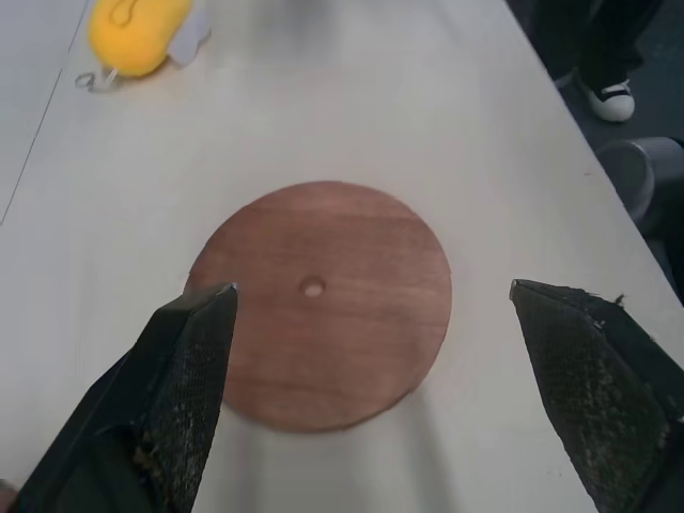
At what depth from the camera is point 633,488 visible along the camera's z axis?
62 mm

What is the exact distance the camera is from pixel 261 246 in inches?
10.16

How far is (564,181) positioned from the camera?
0.897ft

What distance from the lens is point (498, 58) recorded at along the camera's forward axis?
341 millimetres

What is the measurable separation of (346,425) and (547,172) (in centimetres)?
20.5

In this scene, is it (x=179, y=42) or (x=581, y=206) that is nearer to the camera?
(x=581, y=206)

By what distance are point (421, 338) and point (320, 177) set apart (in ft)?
0.431

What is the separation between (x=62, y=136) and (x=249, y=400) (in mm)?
303

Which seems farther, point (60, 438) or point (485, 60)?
point (485, 60)

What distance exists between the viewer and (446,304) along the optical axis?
0.226 meters

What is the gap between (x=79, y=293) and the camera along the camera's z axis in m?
0.272

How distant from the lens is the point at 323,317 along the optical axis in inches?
9.04

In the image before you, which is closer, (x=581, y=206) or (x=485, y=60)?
(x=581, y=206)

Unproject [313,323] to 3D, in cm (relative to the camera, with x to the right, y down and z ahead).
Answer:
(-1.5, 3.5, 22.8)

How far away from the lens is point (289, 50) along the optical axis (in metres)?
0.376

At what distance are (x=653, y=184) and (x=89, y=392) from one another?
1.417 feet

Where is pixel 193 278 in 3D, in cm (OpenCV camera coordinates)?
(-8.8, 1.2, 25.2)

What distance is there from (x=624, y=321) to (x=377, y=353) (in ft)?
0.504

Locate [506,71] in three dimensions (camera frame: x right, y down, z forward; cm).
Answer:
(13.0, -14.9, 33.3)

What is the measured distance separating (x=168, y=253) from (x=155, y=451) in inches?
9.25

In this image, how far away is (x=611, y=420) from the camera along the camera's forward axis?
0.218 feet

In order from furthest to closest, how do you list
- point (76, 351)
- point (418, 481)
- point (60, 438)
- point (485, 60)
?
1. point (485, 60)
2. point (76, 351)
3. point (418, 481)
4. point (60, 438)

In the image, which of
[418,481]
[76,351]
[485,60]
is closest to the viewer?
[418,481]
